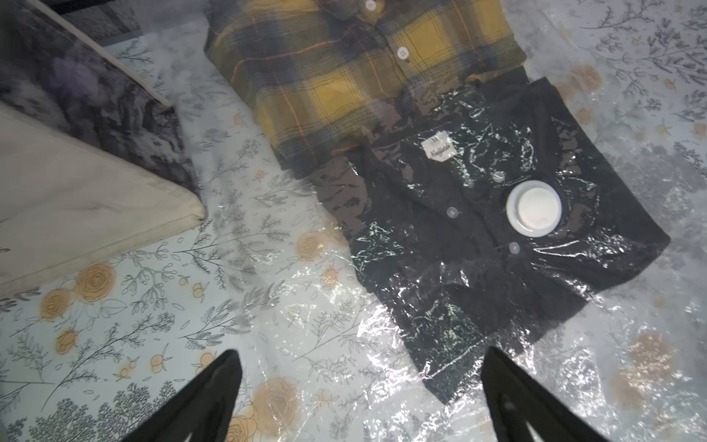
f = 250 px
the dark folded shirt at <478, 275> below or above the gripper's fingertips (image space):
Above.
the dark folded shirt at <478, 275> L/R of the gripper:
Right.
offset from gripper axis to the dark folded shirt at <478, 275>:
Right by 117 millimeters; down by 65 millimeters.
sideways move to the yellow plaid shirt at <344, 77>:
Left by 13 millimeters.
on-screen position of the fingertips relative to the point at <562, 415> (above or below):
Above.
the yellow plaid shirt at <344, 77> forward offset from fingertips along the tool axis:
226 millimeters.
